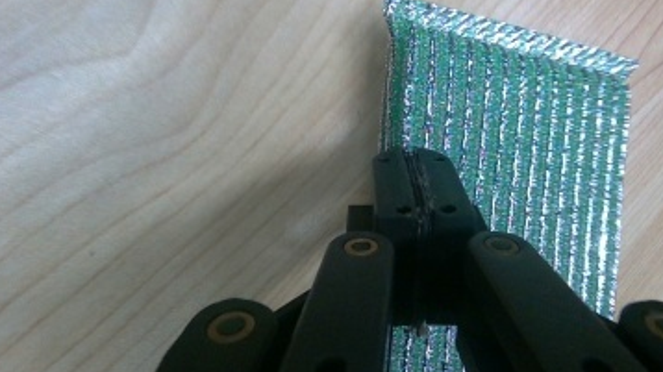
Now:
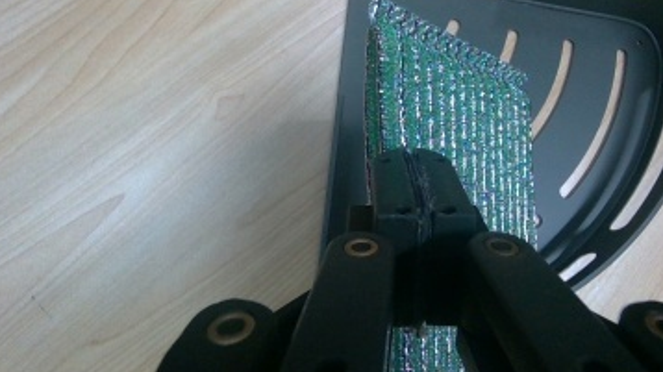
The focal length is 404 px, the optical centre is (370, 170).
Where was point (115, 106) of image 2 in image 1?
out of view
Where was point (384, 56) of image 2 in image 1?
moved
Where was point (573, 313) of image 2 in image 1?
on the gripper
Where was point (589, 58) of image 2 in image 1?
out of view
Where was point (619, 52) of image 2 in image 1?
out of view
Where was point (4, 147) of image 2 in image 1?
out of view
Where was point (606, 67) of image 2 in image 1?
out of view
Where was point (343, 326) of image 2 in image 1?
on the gripper
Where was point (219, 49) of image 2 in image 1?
out of view
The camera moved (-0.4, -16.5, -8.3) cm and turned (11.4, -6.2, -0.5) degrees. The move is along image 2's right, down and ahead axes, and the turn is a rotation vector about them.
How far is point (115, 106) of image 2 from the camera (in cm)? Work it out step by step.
In image 1: out of view, so can't triangulate
Depth by eye ≈ 22.1 cm
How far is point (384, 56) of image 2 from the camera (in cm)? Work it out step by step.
In image 1: it moved, so can't triangulate
Depth by eye ≈ 12.8 cm
